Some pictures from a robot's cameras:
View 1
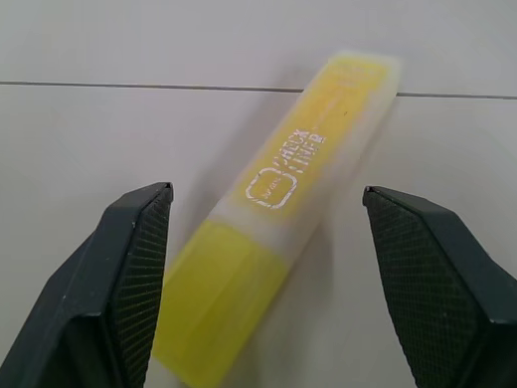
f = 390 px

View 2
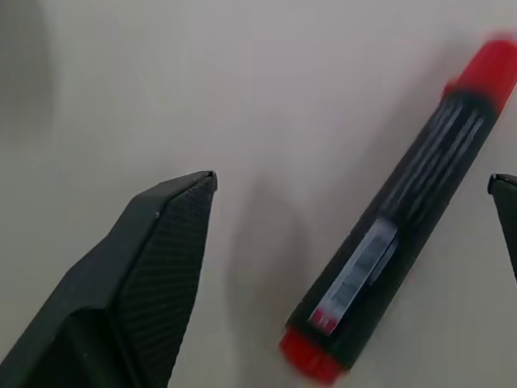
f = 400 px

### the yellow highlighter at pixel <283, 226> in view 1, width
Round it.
3 cm wide.

